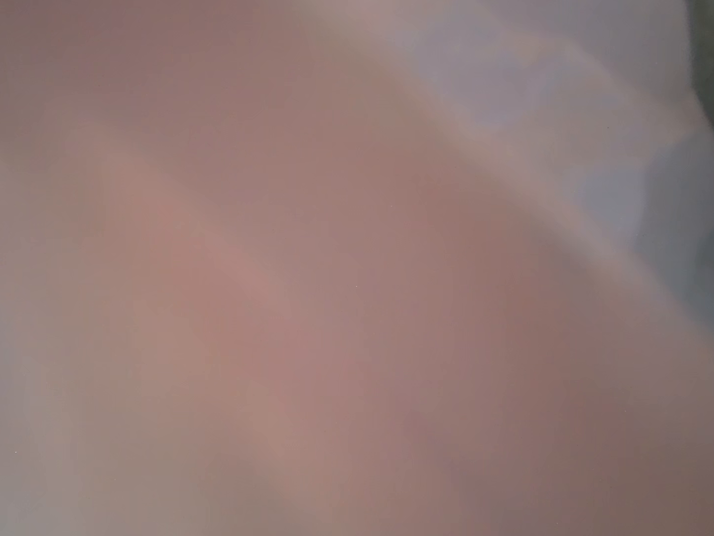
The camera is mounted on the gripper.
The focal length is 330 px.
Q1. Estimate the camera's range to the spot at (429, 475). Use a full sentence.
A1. Looking through the camera, the spot at (429, 475) is about 88 mm away.

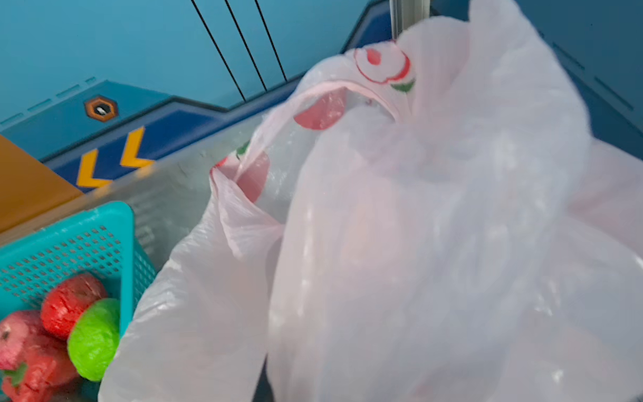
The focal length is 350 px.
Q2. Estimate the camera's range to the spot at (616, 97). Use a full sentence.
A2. Looking through the camera, the spot at (616, 97) is about 291 mm away.

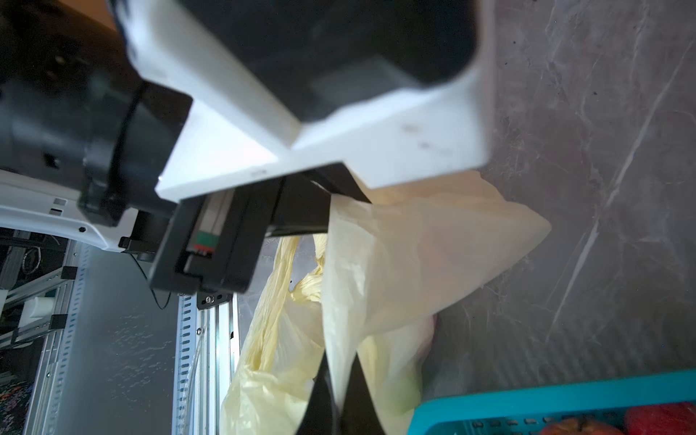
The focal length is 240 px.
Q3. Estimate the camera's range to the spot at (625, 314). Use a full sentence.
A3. Looking through the camera, the spot at (625, 314) is about 227 mm away.

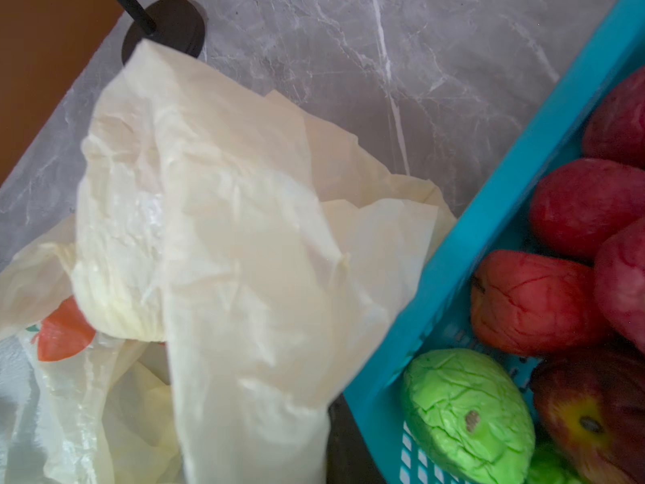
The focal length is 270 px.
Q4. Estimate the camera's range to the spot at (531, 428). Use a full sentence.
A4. Looking through the camera, the spot at (531, 428) is about 148 mm away.

